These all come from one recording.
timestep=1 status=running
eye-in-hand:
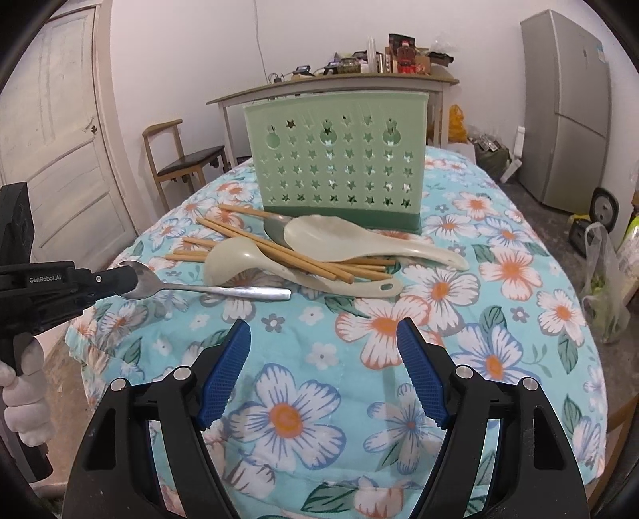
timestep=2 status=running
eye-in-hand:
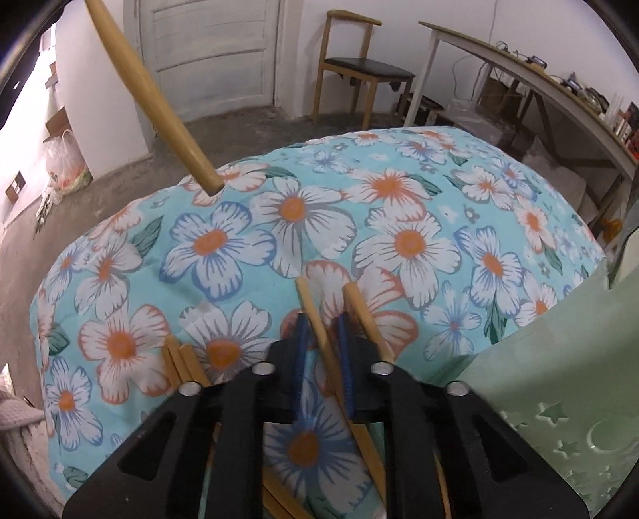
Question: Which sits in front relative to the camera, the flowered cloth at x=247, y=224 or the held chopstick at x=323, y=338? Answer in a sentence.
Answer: Between the held chopstick at x=323, y=338 and the flowered cloth at x=247, y=224, the nearer to the camera turns out to be the held chopstick.

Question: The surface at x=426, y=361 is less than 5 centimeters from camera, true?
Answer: No

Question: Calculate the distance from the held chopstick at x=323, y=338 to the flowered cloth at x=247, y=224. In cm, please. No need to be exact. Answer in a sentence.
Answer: The segment joining the held chopstick at x=323, y=338 and the flowered cloth at x=247, y=224 has a length of 8 centimeters.

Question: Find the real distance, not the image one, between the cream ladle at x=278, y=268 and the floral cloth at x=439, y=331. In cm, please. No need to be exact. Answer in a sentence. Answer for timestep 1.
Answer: The straight-line distance between the cream ladle at x=278, y=268 and the floral cloth at x=439, y=331 is 12 centimeters.

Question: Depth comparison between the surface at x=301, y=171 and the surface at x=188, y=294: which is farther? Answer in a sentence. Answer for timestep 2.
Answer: Of the surface at x=301, y=171 and the surface at x=188, y=294, the one with the larger depth is the surface at x=301, y=171.

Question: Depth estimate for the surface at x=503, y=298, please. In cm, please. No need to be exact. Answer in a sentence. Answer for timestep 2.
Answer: From the look of it, the surface at x=503, y=298 is 13 centimeters from the camera.

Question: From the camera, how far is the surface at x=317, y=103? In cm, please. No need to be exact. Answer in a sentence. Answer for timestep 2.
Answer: From where the picture was taken, the surface at x=317, y=103 is about 111 centimeters away.

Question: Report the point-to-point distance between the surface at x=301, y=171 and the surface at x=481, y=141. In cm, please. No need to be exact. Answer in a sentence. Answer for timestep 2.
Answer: The surface at x=481, y=141 lies at a distance from the surface at x=301, y=171 of about 31 centimeters.

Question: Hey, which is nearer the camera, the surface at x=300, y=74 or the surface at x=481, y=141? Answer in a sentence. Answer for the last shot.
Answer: Between the surface at x=300, y=74 and the surface at x=481, y=141, the lens is nearest to the surface at x=481, y=141.

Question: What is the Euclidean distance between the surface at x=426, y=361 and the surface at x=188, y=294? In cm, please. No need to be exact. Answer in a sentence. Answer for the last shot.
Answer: The vector from the surface at x=426, y=361 to the surface at x=188, y=294 has a length of 13 centimeters.

